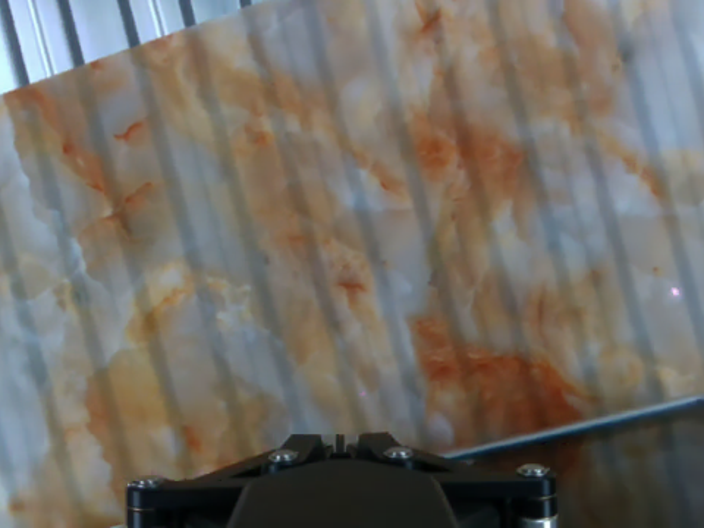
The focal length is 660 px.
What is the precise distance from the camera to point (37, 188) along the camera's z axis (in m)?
0.45

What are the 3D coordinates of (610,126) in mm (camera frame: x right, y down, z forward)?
(176, -93, 455)

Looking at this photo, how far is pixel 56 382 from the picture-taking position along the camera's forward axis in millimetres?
449

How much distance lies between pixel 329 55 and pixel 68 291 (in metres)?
0.24

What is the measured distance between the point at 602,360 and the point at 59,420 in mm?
371

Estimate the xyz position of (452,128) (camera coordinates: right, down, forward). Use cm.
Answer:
(6.8, -9.2, 45.3)

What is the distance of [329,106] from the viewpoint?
453 mm

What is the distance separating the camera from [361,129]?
0.45 m

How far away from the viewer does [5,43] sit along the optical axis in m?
0.45

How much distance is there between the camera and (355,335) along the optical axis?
45.2cm

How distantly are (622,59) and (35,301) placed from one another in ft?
1.41

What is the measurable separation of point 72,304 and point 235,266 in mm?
113

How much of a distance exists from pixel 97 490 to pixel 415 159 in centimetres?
31.3

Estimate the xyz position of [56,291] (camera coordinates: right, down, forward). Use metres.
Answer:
(-0.201, 0.018, 0.449)

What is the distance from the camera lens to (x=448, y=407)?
1.481 feet

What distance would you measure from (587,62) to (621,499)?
298 millimetres

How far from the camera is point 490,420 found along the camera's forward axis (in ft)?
1.48

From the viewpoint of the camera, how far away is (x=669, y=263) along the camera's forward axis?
1.493 feet
